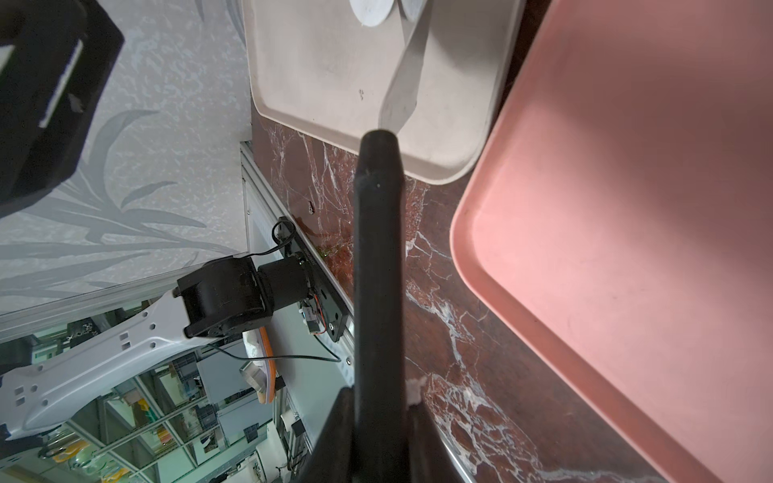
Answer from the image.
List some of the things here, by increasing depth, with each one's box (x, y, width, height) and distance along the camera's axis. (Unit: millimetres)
- pink tray: [451, 0, 322, 483]; 117 mm
- beige tray: [243, 0, 281, 184]; 271 mm

